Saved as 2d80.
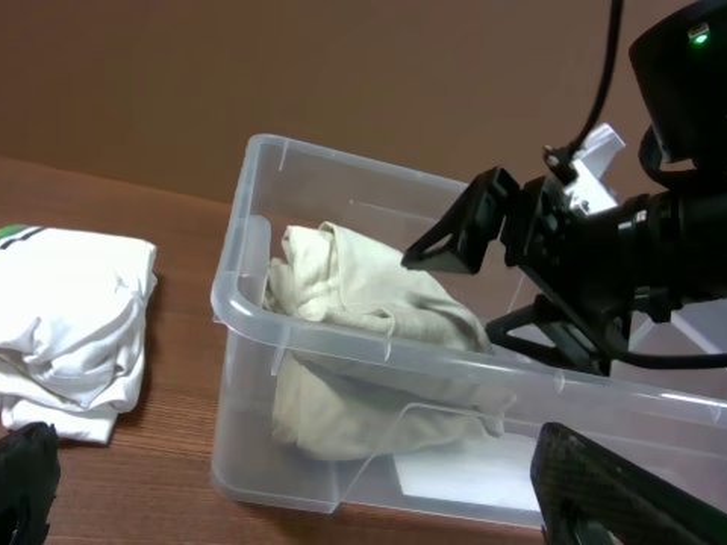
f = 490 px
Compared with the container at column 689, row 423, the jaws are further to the left in the image.
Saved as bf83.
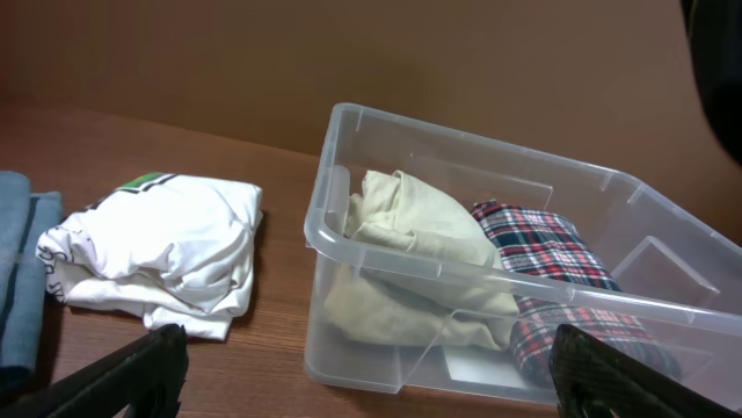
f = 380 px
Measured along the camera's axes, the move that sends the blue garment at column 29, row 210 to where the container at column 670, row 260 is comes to 59 centimeters to the right, 5 centimeters down and 9 centimeters forward.
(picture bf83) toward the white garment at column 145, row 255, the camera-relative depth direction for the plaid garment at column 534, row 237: closer
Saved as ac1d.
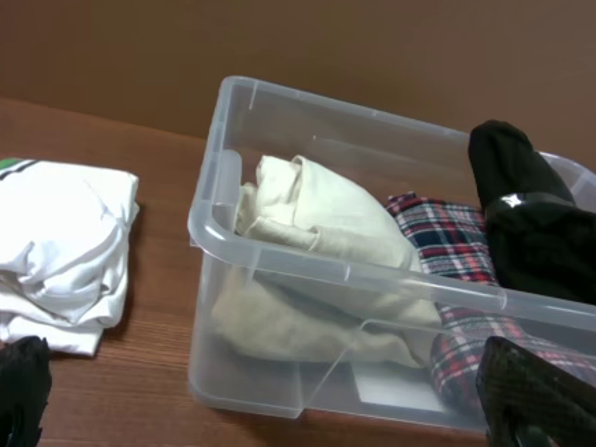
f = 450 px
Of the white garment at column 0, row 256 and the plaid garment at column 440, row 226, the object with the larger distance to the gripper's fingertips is the plaid garment.
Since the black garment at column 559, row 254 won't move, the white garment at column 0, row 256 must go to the right in the image to meet it.
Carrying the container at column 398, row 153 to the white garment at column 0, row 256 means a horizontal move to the left in the frame.
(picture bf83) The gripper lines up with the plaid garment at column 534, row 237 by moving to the right.
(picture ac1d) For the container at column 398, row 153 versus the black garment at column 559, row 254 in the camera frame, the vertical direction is up.
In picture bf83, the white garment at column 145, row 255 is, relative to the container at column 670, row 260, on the left.
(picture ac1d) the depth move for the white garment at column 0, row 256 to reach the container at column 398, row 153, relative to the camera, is farther
